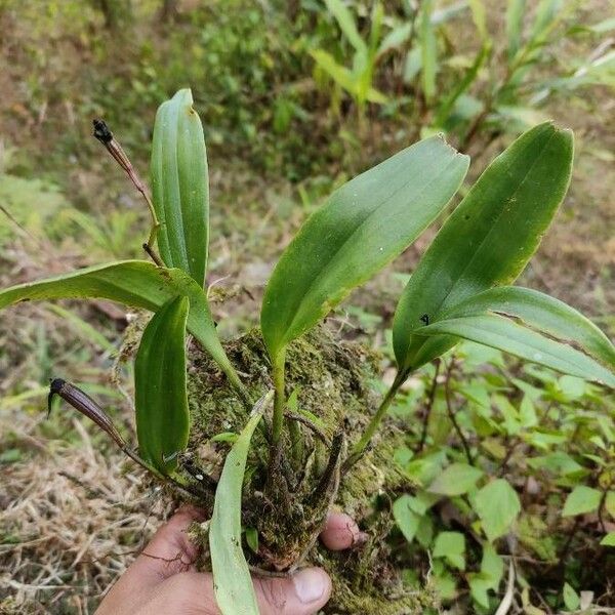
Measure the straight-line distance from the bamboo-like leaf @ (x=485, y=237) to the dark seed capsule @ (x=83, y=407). 18.7 centimeters
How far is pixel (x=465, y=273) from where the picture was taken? 40.1 centimeters
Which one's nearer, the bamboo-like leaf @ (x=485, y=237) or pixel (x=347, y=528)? The bamboo-like leaf @ (x=485, y=237)
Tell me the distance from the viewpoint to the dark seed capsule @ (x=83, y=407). 37.3 centimeters
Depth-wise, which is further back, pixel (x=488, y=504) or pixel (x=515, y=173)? Pixel (x=488, y=504)
